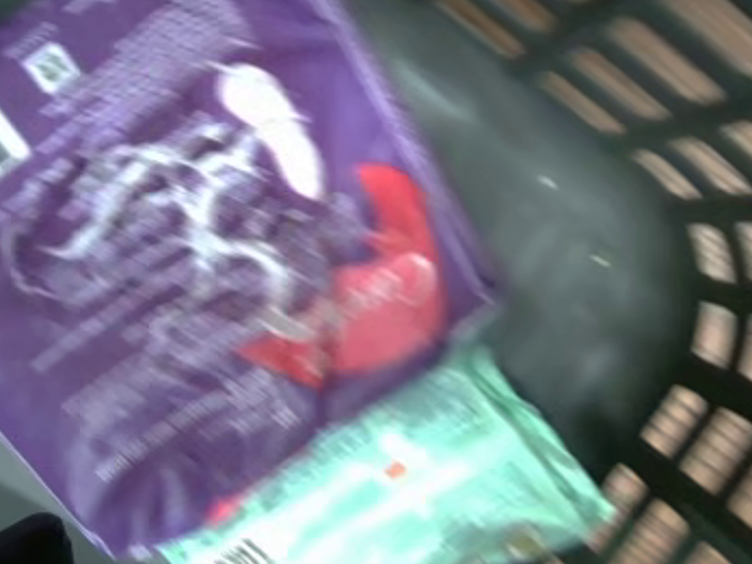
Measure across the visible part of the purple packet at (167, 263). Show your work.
True size ≈ 11.2 cm
Edges: (7, 23), (293, 453)
Size in the image = √((293 - 7)² + (453 - 23)²) = 516 px
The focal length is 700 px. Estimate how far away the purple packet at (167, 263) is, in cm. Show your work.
Distance from the camera = focal length × true size / size in the image = 700 × 11.2 / 516 = 15.2 cm
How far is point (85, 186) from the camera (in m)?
0.149
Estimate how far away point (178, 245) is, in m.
0.152
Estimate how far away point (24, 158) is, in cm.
14.8
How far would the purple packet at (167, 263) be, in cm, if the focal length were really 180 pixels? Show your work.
Distance from the camera = focal length × true size / size in the image = 180 × 11.2 / 516 = 3.9 cm
